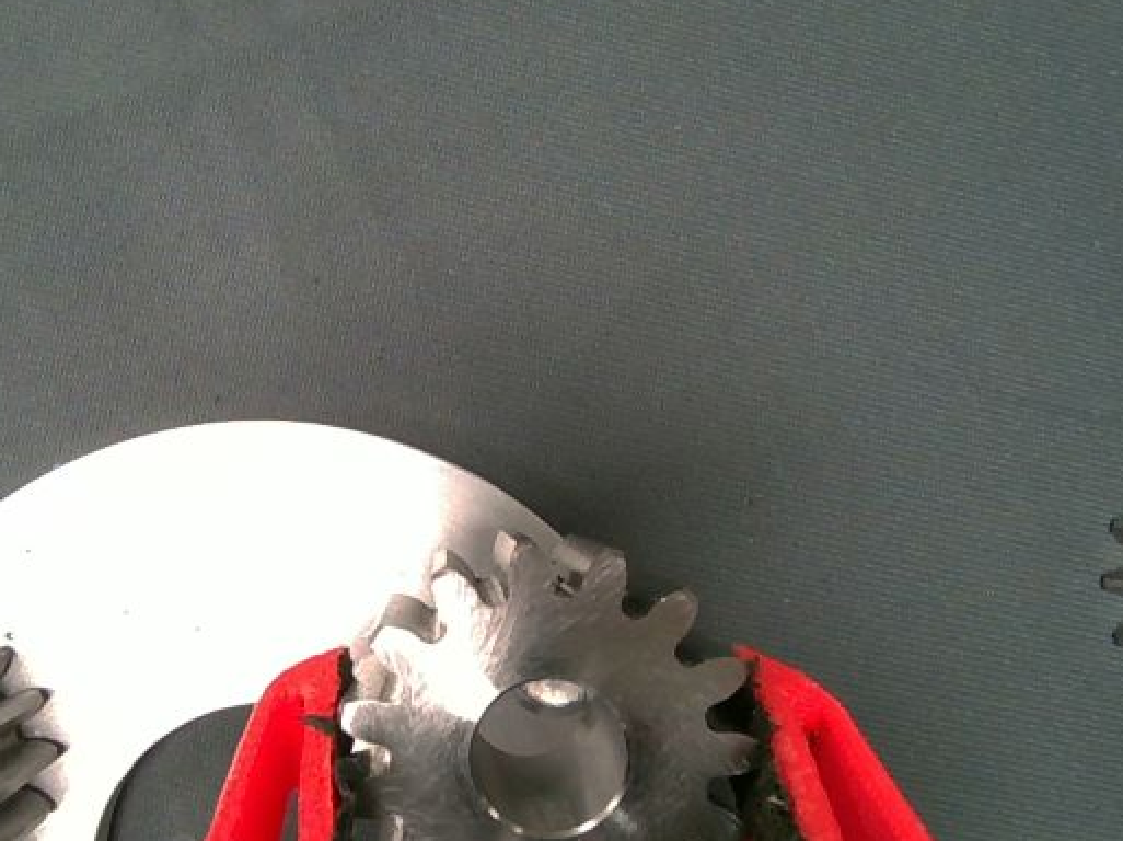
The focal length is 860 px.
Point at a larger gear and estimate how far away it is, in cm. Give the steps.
Position in the image: (552, 813)
Edge pixels: (344, 716), (713, 781)
Size in pixels = √((713 - 344)² + (781 - 716)²) = 375 px
Actual size ≈ 3.6 cm
Distance from the camera = focal length × actual size / size in pixels = 860 × 3.6 / 375 = 8.3 cm
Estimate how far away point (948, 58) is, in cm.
15.4
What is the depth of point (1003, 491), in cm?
15.2
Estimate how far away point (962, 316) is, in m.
0.153
